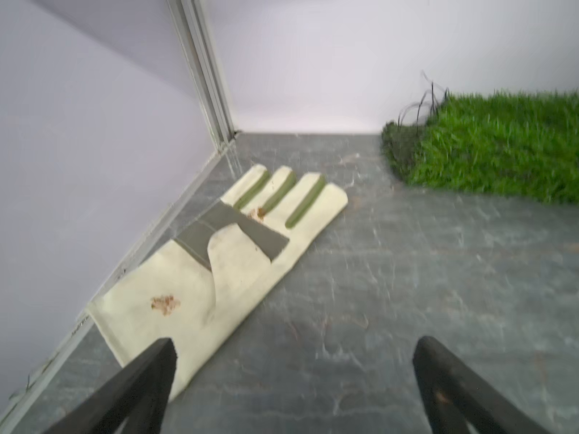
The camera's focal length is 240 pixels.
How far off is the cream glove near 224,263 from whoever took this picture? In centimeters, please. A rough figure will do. roughly 24 centimeters
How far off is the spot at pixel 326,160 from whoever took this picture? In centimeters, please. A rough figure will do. roughly 36 centimeters
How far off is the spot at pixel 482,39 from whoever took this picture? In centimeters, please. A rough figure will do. roughly 32 centimeters
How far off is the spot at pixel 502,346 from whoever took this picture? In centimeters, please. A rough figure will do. roughly 17 centimeters
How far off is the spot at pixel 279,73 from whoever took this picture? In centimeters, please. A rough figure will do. roughly 42 centimeters
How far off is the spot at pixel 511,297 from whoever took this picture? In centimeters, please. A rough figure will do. roughly 19 centimeters
